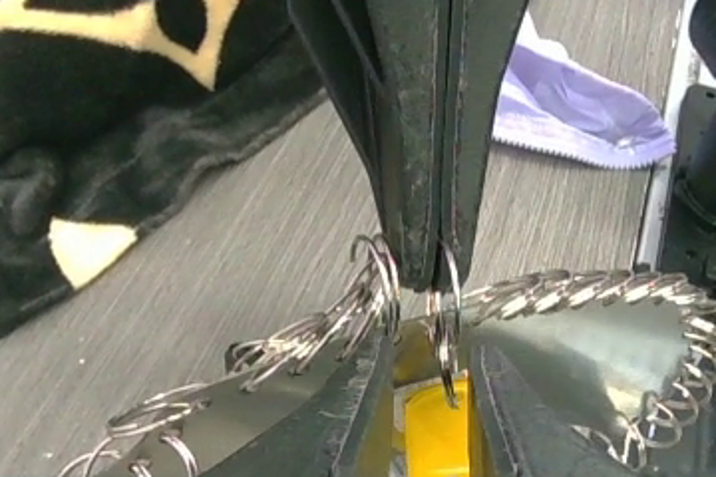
How far into the scene is the yellow tag at (434, 432), counting from the camera? Measure in centimetres. 16.5 cm from the camera.
